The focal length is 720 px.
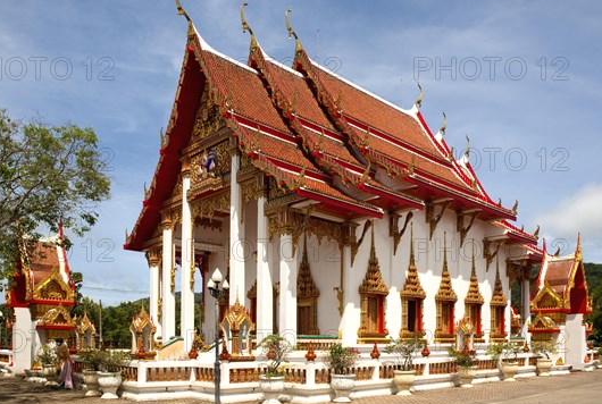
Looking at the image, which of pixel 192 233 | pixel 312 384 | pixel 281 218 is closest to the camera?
pixel 312 384

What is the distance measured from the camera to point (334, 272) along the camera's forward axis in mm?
17748

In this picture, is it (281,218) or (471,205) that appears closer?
(281,218)

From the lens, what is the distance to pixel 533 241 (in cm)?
2454

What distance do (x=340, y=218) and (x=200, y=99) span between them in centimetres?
539

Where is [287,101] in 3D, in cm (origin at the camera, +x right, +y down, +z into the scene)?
(-34, -264, 1886)

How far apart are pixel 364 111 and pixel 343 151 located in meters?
3.56

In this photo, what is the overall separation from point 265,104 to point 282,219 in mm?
4031

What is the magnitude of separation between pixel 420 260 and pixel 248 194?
5712 millimetres

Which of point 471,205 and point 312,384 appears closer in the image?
point 312,384

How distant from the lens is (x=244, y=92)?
18753 mm

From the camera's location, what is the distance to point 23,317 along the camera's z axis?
2143 cm

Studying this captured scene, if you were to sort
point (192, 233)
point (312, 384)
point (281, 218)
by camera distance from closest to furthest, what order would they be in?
point (312, 384) → point (281, 218) → point (192, 233)

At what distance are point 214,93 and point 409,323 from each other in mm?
8195

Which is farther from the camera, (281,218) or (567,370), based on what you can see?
(567,370)

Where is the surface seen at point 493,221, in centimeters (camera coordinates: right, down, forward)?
(641, 66, 2395)

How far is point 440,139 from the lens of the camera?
27.0m

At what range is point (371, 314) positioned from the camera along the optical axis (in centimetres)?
1816

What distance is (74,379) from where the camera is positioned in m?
17.3

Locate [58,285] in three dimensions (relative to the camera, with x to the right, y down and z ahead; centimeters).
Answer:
(-676, 233, 2003)

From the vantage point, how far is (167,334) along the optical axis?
20.0 metres

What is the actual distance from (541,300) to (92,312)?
3430 centimetres

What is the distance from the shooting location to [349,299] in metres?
17.4
